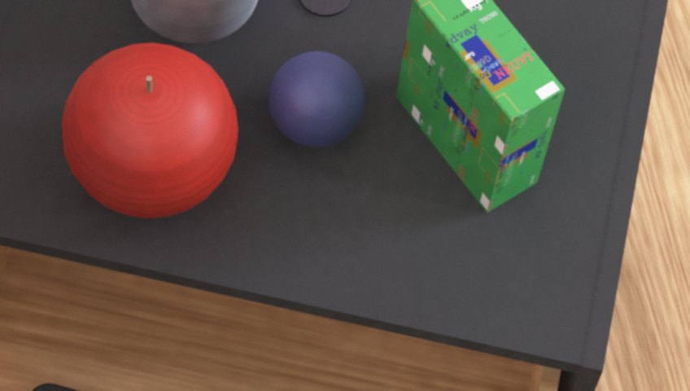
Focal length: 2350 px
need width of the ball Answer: 4.2 cm
